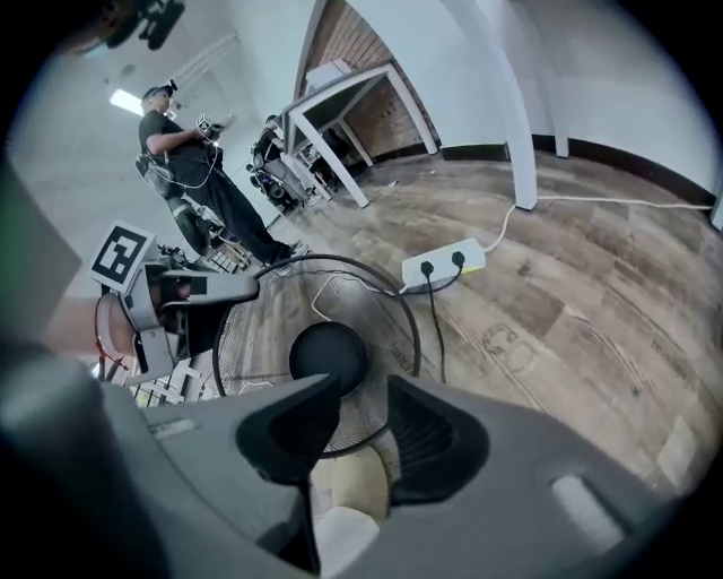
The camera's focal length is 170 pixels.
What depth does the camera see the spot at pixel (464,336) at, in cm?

Estimated at 32.4 centimeters.

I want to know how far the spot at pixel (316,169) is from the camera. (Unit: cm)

About 195.1 centimeters from the camera.

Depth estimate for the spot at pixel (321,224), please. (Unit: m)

About 1.447 meters.

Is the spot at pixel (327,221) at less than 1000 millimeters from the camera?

No

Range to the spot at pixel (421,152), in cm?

The spot at pixel (421,152) sits about 118.0 centimeters away.

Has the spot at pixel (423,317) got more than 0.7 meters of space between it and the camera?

No

